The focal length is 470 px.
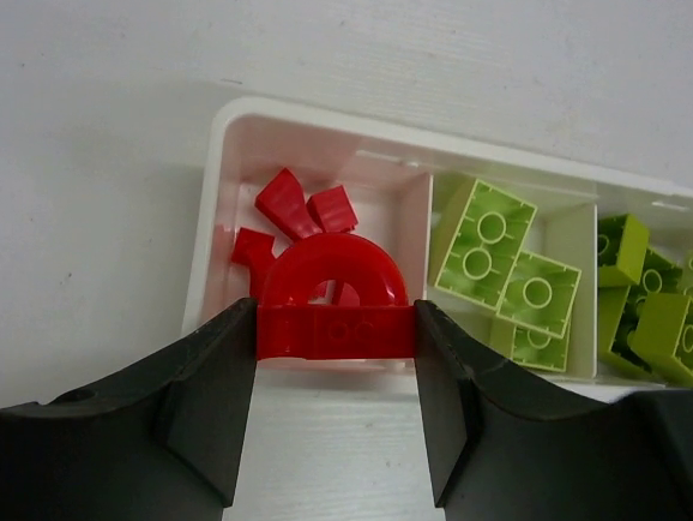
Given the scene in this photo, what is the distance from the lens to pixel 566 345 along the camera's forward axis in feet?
0.720

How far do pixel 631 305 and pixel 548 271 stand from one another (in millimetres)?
72

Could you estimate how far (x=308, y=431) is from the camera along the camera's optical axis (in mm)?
217

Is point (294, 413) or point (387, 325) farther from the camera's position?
point (294, 413)

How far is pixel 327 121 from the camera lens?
171mm

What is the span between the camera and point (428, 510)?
22.6 cm

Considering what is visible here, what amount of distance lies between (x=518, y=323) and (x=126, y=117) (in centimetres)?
19.6

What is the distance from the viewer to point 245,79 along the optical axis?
229mm

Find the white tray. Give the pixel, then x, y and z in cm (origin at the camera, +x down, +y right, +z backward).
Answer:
(336, 126), at (-4.9, -0.4, -17.1)

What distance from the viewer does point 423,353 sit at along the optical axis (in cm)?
13.2

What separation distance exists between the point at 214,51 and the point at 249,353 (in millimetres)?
161

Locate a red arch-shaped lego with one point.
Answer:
(332, 291)

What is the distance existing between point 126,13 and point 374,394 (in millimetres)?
213

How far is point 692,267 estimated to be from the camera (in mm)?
241

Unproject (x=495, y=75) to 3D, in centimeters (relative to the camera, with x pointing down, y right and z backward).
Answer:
(-10.6, 8.6, -26.4)

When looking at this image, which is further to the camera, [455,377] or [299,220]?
[299,220]

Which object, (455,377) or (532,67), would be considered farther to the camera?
(532,67)

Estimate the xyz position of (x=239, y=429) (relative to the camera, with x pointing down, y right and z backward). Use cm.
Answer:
(4.4, -2.8, -12.4)

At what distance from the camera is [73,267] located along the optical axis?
0.202 m
